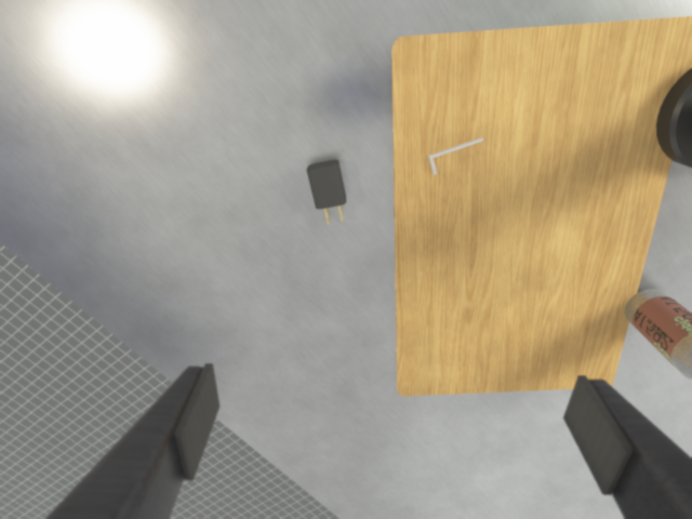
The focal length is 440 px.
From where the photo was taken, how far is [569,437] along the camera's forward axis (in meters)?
0.530

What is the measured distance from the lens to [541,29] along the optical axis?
1.109 ft

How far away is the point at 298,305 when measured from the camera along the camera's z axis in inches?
17.74

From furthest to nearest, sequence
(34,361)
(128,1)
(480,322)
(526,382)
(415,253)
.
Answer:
(34,361) → (526,382) → (480,322) → (415,253) → (128,1)

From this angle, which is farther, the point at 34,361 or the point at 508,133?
the point at 34,361

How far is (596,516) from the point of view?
59.3 cm

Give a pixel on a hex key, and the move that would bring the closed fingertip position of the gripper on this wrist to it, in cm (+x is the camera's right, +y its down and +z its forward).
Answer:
(450, 150), offset (7.8, -12.5, 26.6)

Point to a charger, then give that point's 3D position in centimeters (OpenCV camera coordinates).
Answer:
(327, 185), at (-1.6, -6.3, 37.3)

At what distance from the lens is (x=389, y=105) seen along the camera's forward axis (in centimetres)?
36.5

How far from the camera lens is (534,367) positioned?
1.578 ft

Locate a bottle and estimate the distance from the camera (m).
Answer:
(664,325), 0.396 m

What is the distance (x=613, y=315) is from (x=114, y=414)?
1449 millimetres

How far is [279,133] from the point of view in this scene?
14.78 inches

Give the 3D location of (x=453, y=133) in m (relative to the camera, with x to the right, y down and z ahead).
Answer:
(0.091, -0.107, 0.372)

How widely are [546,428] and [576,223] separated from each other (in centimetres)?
26.4

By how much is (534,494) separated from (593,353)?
232mm

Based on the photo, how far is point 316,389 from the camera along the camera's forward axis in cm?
50.0

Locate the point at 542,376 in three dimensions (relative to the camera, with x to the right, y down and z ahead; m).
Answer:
(0.217, 0.130, 0.487)

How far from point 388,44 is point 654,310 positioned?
34.2 cm

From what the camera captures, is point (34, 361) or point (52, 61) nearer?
point (52, 61)
